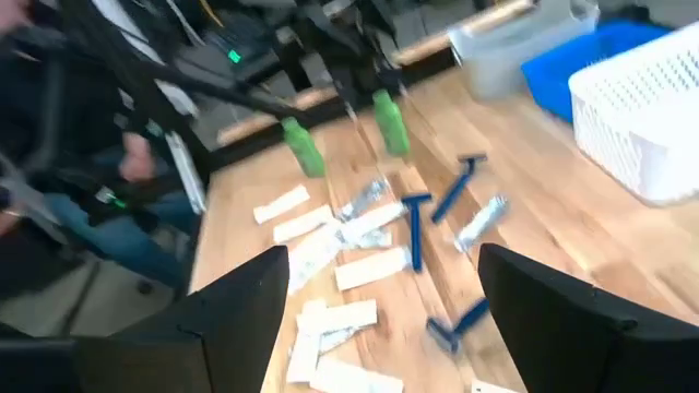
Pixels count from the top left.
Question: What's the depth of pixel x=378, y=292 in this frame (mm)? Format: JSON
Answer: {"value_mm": 389}

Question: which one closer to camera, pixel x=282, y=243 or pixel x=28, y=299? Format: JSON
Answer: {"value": "pixel x=282, y=243"}

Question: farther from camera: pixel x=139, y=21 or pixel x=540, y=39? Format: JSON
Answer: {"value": "pixel x=139, y=21"}

